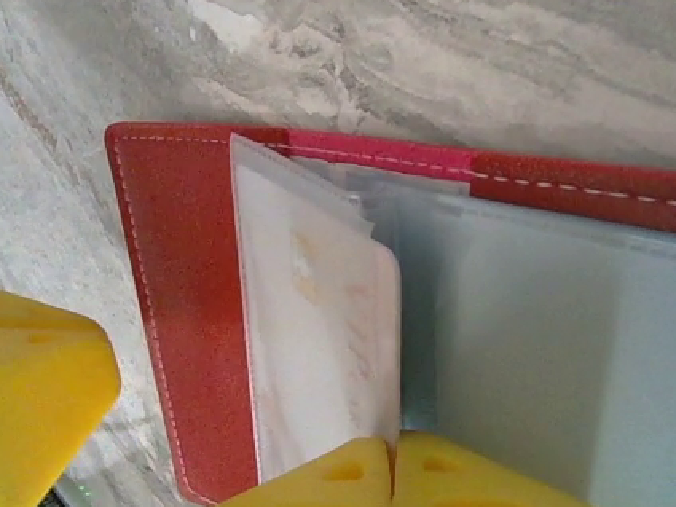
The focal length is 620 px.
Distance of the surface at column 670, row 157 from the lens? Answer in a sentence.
From where the picture was taken, the surface at column 670, row 157 is about 6.3 centimetres away.
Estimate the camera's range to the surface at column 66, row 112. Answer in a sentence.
In camera coordinates, the surface at column 66, row 112 has a depth of 19.1 centimetres.
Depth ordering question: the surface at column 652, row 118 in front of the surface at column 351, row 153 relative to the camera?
yes
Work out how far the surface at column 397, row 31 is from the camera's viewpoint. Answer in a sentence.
The z-distance from the camera to the surface at column 397, row 31 is 8.7 centimetres.
